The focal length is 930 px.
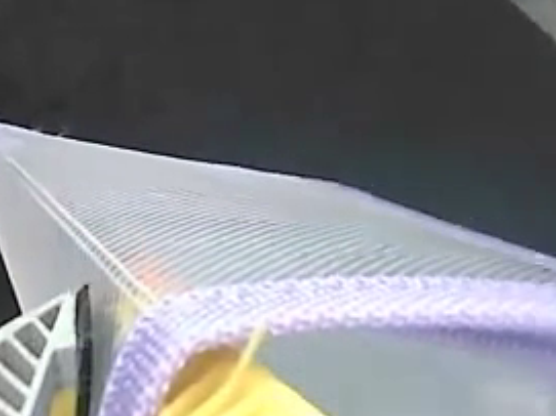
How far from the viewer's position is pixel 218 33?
14.54 inches

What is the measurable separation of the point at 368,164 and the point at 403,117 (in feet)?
0.106

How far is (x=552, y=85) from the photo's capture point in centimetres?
44.3

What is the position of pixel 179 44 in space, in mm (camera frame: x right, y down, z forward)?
(-38, -64, 359)

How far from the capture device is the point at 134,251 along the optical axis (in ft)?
0.483

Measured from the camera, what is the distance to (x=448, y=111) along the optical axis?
0.407 meters

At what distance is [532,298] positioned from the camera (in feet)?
0.428

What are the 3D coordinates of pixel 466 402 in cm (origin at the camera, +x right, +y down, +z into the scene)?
(3.2, 3.3, 16.7)

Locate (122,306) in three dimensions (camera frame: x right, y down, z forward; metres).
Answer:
(-0.021, 0.013, 0.126)

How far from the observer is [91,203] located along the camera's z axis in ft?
0.600

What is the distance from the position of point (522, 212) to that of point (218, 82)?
0.141 metres

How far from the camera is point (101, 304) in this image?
0.136 metres

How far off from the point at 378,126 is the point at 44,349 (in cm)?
28.0

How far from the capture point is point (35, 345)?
12.4 cm

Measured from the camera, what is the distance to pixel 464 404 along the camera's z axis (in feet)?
0.545

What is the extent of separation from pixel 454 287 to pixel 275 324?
0.026 metres

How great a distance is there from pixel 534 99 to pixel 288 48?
0.404 ft

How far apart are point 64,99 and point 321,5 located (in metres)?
0.130
